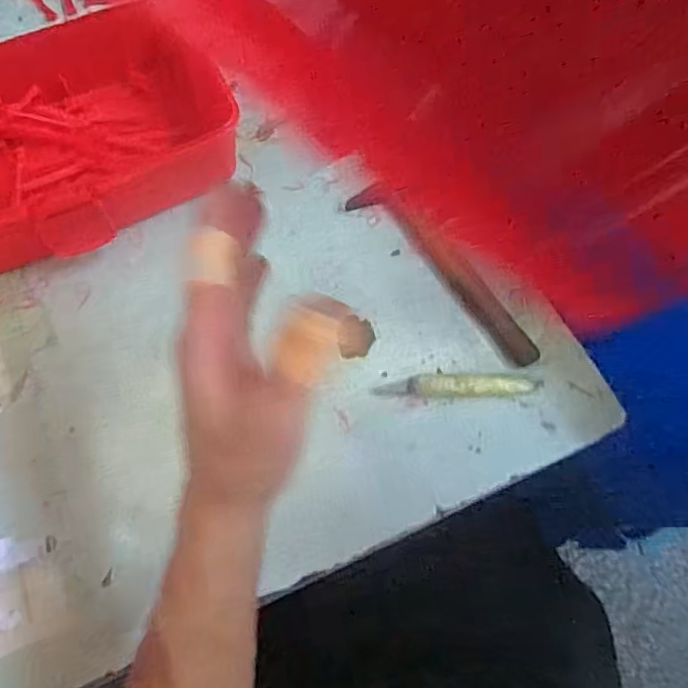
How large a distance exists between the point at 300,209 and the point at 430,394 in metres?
0.223

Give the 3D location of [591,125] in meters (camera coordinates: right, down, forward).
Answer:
(0.183, -0.166, 0.439)

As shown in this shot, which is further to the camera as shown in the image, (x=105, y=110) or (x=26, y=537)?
(x=105, y=110)

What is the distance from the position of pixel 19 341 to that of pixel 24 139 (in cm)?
20.9

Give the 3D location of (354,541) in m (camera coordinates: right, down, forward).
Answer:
(0.006, 0.159, 0.462)

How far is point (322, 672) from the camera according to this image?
0.528 m

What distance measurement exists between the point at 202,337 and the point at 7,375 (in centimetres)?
34.2

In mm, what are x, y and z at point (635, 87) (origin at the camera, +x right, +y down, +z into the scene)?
(199, -179, 406)

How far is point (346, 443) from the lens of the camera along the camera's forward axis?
0.488 metres

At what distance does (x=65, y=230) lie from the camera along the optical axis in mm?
476

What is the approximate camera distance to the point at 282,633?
20.97 inches

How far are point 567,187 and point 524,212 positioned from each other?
3.9 cm

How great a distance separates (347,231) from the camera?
550 millimetres

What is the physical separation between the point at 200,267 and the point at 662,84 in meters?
0.339

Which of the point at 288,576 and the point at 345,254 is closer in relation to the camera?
the point at 288,576

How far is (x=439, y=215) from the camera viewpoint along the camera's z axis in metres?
0.533

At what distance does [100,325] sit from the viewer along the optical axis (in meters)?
0.493

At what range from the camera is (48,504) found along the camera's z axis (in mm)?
443

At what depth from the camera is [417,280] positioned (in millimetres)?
542

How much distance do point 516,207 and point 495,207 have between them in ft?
0.056
